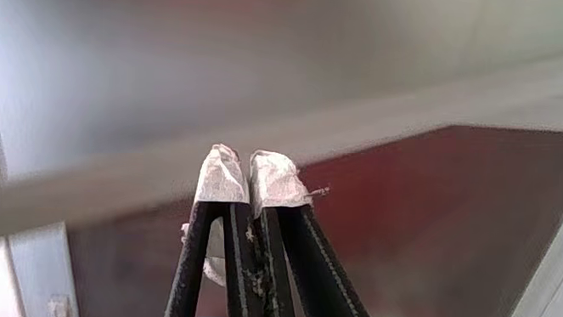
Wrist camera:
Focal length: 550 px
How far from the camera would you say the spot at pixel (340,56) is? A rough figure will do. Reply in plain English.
About 321mm from the camera.

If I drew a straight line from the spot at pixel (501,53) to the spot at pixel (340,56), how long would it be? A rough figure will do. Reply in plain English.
The distance is about 131mm.

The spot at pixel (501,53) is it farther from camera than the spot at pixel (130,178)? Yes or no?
Yes

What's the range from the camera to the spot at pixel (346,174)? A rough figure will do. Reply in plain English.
Looks like 563mm.

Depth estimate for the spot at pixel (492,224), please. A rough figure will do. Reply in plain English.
I'd say 611mm.

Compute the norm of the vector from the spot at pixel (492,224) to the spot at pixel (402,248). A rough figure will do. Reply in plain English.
It comes to 94mm.

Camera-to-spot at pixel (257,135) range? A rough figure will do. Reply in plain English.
311mm, roughly.

